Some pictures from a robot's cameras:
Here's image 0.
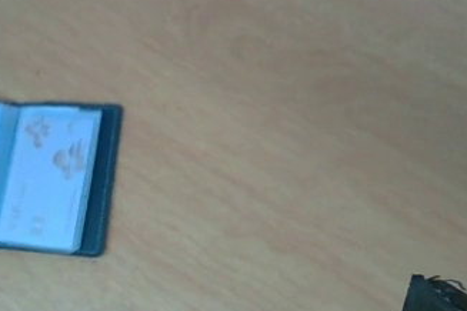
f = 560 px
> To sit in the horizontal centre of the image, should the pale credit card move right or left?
right
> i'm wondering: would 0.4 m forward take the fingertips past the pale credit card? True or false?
true
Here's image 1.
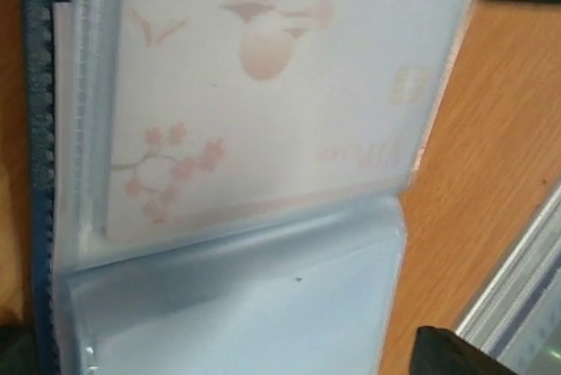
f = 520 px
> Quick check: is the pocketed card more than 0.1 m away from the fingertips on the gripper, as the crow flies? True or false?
false
